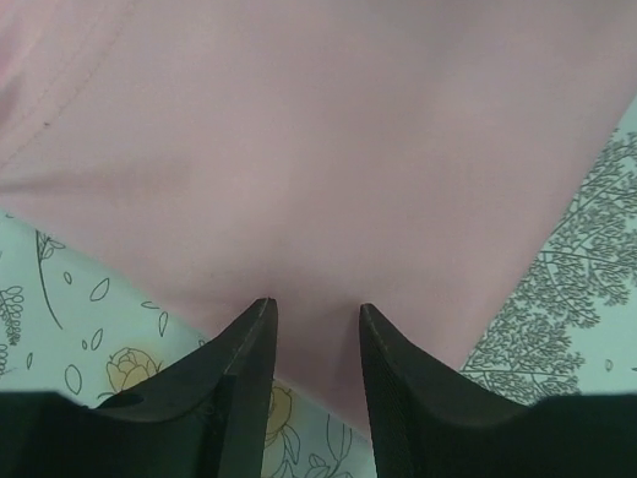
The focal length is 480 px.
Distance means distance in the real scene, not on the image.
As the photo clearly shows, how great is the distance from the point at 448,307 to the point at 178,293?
89mm

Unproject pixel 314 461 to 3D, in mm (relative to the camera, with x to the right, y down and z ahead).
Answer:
(-1, 75, 158)

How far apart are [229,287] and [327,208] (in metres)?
0.041

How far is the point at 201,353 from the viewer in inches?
3.84

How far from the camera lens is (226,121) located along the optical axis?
0.505ft

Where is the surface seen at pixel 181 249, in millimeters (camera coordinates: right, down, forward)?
(-44, 3, 155)

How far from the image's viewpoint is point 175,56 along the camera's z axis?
0.153 meters

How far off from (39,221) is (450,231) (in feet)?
0.437

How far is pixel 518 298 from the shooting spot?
0.161 metres

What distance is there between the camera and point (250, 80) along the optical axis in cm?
15.3

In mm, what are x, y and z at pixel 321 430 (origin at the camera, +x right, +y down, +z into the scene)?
(1, 64, 159)

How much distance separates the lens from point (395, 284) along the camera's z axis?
157mm

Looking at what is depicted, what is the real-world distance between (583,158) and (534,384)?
78 millimetres

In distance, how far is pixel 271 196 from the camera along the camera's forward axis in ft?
0.509

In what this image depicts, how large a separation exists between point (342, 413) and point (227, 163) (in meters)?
0.090

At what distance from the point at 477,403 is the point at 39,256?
0.143m

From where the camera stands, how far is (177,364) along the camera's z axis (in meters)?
0.092

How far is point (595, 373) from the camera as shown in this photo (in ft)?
0.531
